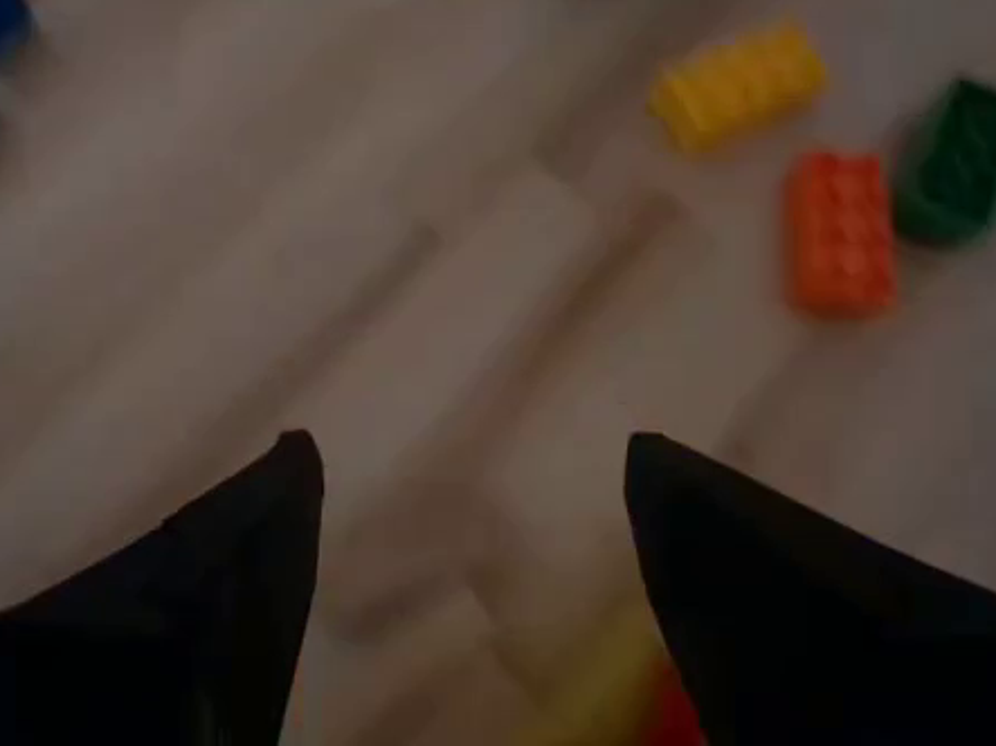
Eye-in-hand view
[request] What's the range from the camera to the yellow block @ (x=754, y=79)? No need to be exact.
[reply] 301 millimeters.
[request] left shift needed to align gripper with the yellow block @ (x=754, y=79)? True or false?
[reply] False.
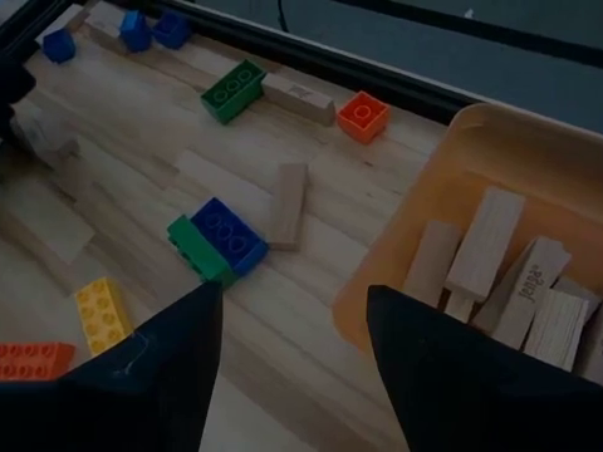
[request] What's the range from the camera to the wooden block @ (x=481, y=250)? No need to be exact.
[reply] 259 millimeters.
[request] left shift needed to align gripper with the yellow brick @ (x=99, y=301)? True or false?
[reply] True.
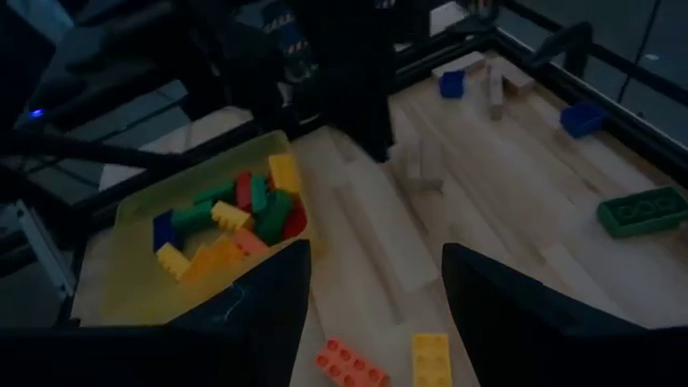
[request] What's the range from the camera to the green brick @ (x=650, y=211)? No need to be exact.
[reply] 318 millimeters.
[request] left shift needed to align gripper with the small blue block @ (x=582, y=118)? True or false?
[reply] False.
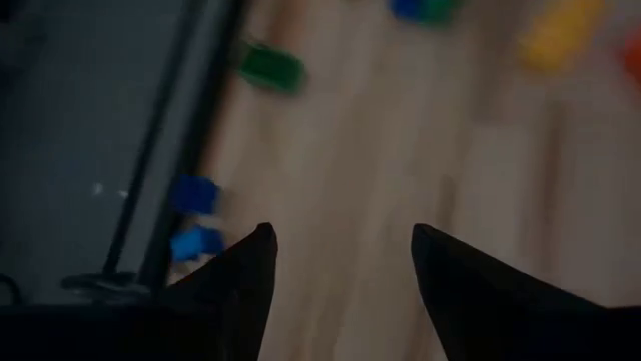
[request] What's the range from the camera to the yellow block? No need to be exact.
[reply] 237 millimeters.
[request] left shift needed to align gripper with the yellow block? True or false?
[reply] False.
